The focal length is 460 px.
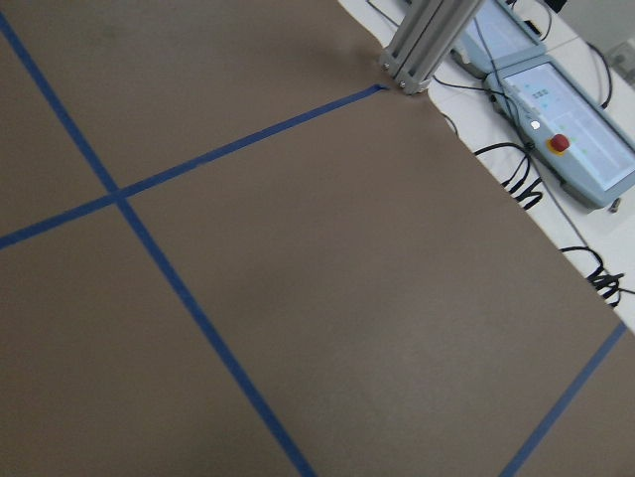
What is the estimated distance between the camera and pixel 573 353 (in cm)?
48.7

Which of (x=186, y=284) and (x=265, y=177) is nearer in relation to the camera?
(x=186, y=284)

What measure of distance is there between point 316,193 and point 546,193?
0.47 meters

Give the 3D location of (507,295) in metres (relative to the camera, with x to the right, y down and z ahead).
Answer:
(0.203, 0.063, 0.493)

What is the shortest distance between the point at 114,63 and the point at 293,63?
19.9 cm

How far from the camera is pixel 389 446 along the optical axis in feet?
1.25

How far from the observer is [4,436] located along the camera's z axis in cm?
30.1

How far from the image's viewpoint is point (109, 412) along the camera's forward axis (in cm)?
32.7

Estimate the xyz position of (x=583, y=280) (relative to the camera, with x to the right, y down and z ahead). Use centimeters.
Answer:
(31.3, 5.2, 54.1)

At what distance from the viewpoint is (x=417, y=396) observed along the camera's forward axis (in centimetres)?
40.8

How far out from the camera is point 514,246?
53.0cm

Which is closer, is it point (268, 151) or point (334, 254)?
point (334, 254)

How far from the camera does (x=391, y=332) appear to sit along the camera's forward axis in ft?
1.41

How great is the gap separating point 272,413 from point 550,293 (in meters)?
0.34

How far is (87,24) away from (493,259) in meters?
0.50

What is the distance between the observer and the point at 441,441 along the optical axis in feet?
1.30

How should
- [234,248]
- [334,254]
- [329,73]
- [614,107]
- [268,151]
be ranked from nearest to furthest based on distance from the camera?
[234,248], [334,254], [268,151], [329,73], [614,107]

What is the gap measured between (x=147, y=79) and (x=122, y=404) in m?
0.32

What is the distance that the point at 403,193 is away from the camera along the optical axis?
1.682ft

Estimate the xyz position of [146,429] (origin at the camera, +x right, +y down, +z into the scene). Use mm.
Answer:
(-124, 138, 329)

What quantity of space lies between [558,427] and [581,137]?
56.7 cm

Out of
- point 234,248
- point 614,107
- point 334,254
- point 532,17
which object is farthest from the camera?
point 532,17

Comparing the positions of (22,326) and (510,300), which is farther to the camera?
(510,300)
